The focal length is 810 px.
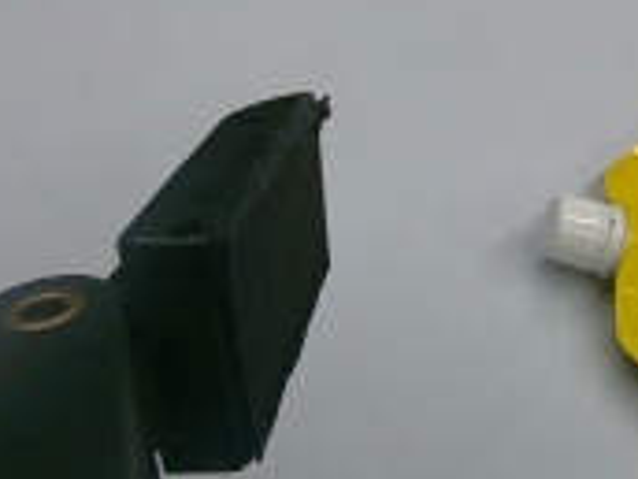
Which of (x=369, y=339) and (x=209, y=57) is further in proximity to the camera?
(x=209, y=57)

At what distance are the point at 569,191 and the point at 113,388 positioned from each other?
0.719 feet

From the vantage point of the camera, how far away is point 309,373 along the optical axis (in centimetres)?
22.1

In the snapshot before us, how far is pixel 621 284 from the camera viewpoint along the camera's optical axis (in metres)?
0.220

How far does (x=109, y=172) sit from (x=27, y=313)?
0.190 meters

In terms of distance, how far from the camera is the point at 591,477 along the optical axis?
20.1cm

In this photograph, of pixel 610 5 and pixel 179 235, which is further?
pixel 610 5

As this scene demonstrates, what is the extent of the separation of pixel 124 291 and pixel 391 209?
18.2 centimetres

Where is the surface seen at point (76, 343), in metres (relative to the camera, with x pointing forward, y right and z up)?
(0.073, -0.019, -0.008)

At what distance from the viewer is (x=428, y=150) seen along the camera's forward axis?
0.271 meters

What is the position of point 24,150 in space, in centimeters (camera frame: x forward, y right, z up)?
(26.8, -8.7, 2.8)

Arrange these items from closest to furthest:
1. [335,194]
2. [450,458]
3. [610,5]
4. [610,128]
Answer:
[450,458] → [335,194] → [610,128] → [610,5]

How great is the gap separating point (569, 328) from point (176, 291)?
175mm

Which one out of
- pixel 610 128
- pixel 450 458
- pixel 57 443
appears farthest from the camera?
pixel 610 128

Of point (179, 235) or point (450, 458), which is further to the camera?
point (450, 458)

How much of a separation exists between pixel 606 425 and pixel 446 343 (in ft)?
0.160

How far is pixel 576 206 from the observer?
0.224m

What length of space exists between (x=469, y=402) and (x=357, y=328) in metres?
0.037

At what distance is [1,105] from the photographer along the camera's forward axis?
11.01 inches

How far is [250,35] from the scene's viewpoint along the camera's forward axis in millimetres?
306

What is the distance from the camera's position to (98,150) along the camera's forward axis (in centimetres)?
26.8

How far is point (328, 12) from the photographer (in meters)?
0.314

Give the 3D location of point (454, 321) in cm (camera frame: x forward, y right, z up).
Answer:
(23.0, 3.9, -2.3)
